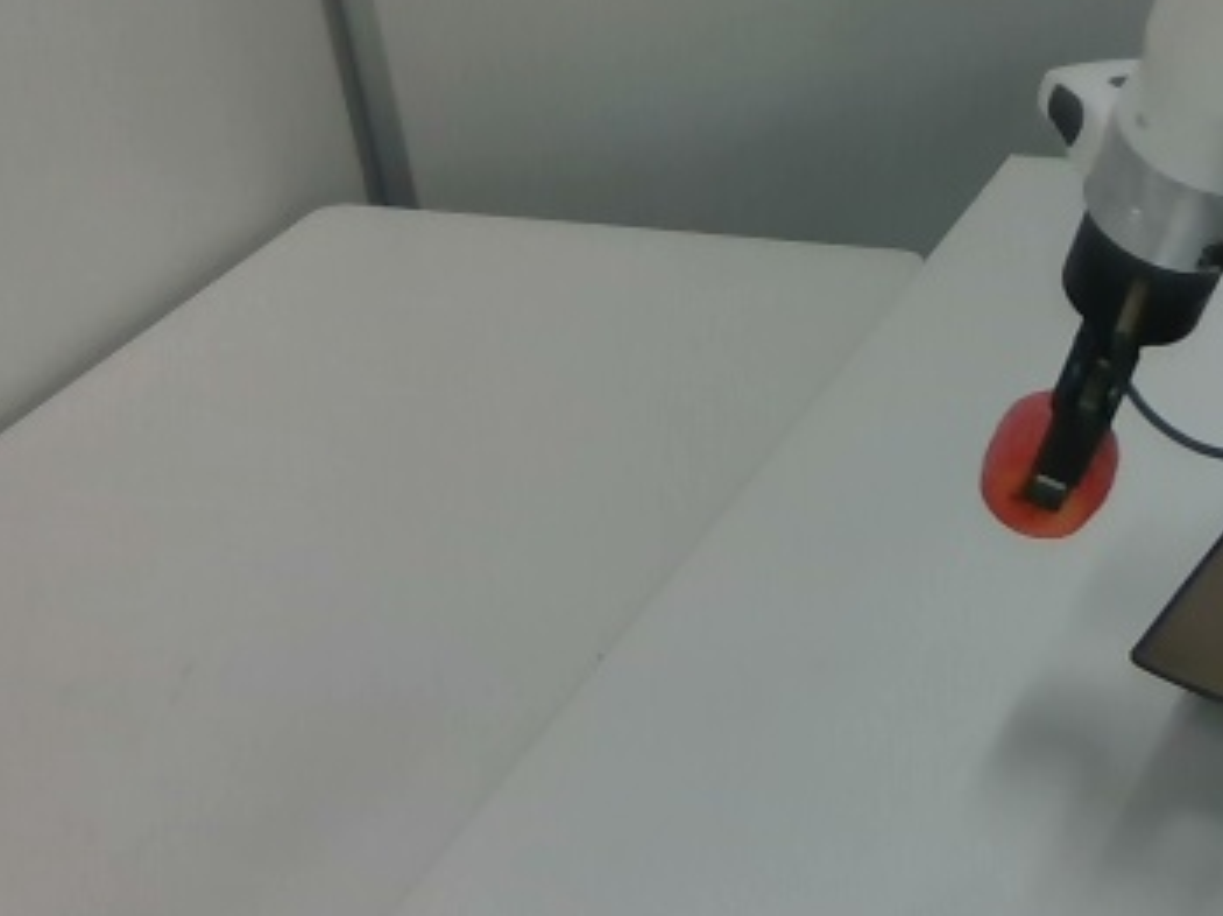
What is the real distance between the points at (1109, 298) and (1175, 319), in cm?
3.5
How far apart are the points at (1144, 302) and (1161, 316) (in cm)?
1.3
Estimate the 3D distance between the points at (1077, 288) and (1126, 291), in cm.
2.9
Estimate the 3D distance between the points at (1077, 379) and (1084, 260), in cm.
6.4
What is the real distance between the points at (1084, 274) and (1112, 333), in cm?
3.2
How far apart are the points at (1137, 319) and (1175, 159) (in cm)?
9.8
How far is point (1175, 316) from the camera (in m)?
1.04
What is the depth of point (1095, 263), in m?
1.03
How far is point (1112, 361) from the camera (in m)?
1.06
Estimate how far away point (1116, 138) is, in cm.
98.5
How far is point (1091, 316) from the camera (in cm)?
105.0
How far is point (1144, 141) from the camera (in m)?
0.97
